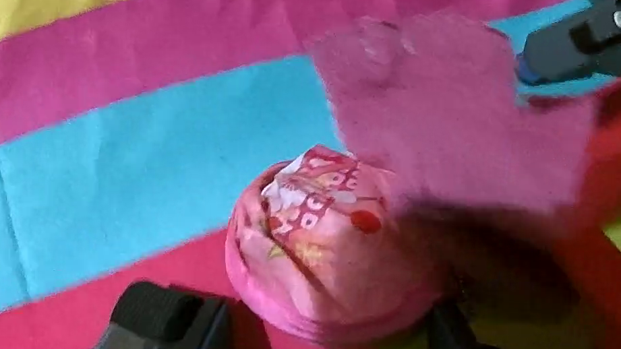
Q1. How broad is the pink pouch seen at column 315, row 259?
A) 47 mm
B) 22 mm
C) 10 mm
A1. A

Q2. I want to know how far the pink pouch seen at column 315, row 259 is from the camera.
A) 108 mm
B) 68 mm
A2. A

